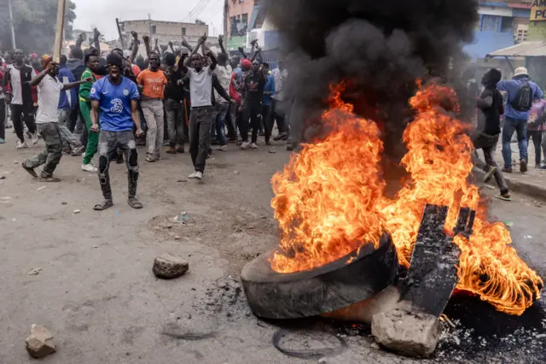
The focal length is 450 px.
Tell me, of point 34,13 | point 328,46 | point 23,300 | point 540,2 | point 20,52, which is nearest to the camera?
point 23,300

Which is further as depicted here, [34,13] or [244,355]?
[34,13]

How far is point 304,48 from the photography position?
202 inches

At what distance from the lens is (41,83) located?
7.98 meters

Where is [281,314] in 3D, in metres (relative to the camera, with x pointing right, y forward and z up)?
(0.07, 3.57, -1.04)

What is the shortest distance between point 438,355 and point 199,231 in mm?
3433

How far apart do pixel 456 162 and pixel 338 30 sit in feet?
6.19

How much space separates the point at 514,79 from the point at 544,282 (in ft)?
21.5

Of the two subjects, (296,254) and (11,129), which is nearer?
(296,254)

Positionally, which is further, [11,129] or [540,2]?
[540,2]

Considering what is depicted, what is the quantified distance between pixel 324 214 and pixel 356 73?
1553 millimetres

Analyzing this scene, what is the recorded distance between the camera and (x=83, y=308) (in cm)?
385

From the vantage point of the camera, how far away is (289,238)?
4367 mm

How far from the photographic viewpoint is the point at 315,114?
4.97m

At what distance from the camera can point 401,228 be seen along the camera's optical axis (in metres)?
4.51

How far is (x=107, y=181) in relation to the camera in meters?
6.66

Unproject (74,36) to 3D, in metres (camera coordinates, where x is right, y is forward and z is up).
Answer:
(-29.40, 67.38, 21.56)

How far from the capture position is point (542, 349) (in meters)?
3.34

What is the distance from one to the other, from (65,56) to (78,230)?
292 inches

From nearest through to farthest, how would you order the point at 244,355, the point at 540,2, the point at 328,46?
the point at 244,355
the point at 328,46
the point at 540,2

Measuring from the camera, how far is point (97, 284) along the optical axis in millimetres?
4285

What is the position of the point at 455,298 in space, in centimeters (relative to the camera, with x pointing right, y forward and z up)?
(165, 410, -105)

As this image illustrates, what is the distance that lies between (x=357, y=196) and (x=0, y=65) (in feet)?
46.9
